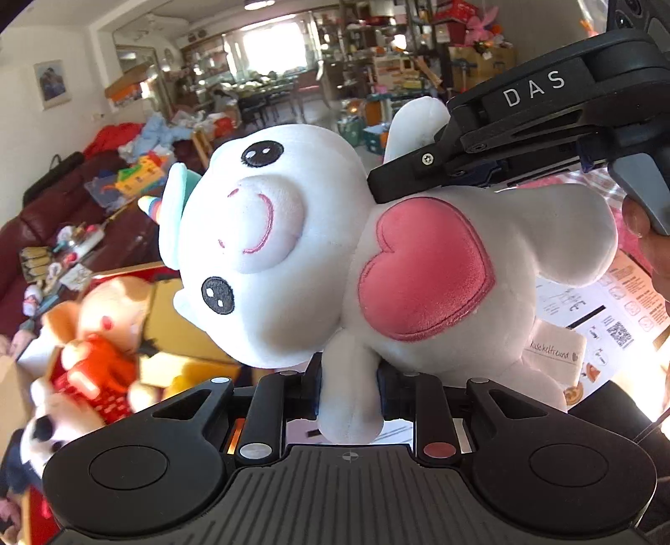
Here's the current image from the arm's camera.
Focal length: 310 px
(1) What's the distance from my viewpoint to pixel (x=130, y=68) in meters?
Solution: ~2.46 metres
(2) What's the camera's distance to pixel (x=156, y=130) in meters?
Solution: ~2.07 metres
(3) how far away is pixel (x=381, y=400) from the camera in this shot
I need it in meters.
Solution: ~0.10 metres
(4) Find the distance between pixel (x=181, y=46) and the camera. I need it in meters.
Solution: ~3.85 metres
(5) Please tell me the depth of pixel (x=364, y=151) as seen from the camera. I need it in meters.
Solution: ~2.57 metres
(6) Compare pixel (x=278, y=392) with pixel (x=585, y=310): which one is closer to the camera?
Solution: pixel (x=278, y=392)
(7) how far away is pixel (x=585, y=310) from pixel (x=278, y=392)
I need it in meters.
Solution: ~0.56 metres
